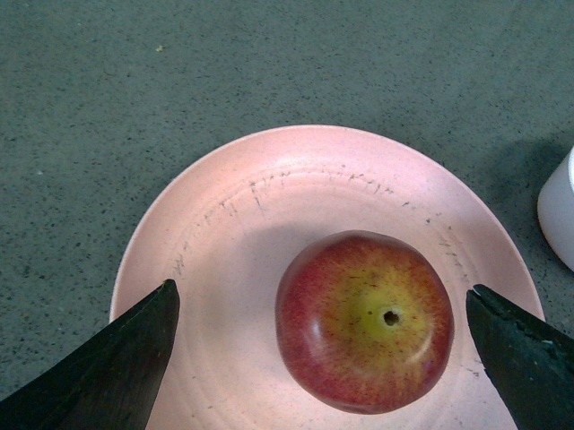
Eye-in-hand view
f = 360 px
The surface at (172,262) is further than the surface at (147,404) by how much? Roughly 117 millimetres
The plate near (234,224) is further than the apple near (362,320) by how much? Roughly 90 millimetres
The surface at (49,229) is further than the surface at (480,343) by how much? Roughly 120 millimetres
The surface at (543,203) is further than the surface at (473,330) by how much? Roughly 141 millimetres
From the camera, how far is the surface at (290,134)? Roughly 236 millimetres
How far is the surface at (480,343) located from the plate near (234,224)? Roughly 156 millimetres
